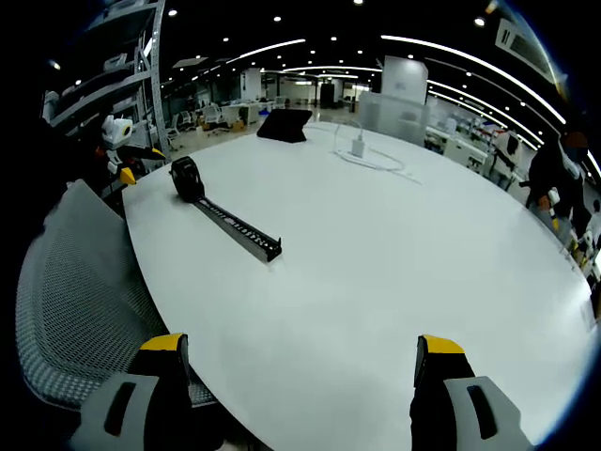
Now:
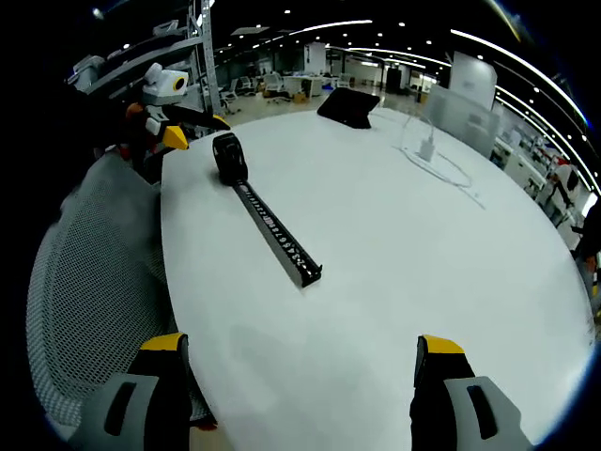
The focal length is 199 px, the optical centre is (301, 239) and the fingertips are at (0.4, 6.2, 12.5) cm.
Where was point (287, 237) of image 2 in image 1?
[248, 228]
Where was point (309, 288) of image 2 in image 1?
[274, 263]
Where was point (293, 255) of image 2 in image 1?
[255, 239]
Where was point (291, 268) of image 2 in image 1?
[256, 250]
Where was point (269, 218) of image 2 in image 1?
[229, 218]
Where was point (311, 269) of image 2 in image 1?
[272, 245]
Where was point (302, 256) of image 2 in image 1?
[263, 238]
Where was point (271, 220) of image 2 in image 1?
[232, 219]
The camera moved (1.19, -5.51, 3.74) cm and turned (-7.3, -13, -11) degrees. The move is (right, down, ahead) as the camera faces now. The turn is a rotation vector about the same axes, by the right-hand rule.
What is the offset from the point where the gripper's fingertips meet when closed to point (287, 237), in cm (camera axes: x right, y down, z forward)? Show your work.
Same point in image 1: (248, 228)
Lens distortion: small
Corrected for the turn = (248, 228) rotated by (7.3, 13, 11) degrees = (299, 198)
Disparity in y = 198 - 237 = -39 px
Pixels from centre = 198 - 239 = -41 px
Depth = (focal length * move down - pixels from centre * move ahead) / disparity = (199 * (-5.51) - (-41) * 3.74) / (-39) = (-1096.49 - (-153.34)) / (-39) = -943.15 / (-39) = 24.2 cm
Right of the camera = (x - centre x) * depth / focal length = (287 - 301) * 24.2 / 199 = -1.7 cm
Down from the camera = (y - centre y) * depth / focal length = (237 - 239) * 24.2 / 199 = -0.2 cm
Offset = (right, down, depth) - fingertips = (-1.7, -0.2, 24.2) - (0.4, 6.2, 12.5) = (-2.1, -6.4, 11.7) cm
If I closed now, would that point be between the fingertips? no
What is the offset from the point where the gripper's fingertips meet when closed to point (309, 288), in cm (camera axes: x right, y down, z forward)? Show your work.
Same point in image 1: (274, 263)
Lens distortion: small
Corrected for the turn = (274, 263) rotated by (7.3, 13, 11) degrees = (318, 236)
Disparity in y = 236 - 288 = -52 px
Pixels from centre = 236 - 239 = -3 px
Depth = (focal length * move down - pixels from centre * move ahead) / disparity = (199 * (-5.51) - (-3) * 3.74) / (-52) = (-1096.49 - (-11.22)) / (-52) = -1085.27 / (-52) = 20.9 cm
Right of the camera ~ 0.9 cm
Down from the camera ~ 5.4 cm
Offset = (right, down, depth) - fingertips = (0.9, 5.4, 20.9) - (0.4, 6.2, 12.5) = (0.5, -0.8, 8.4) cm
If I closed now, would that point be between the fingertips? no
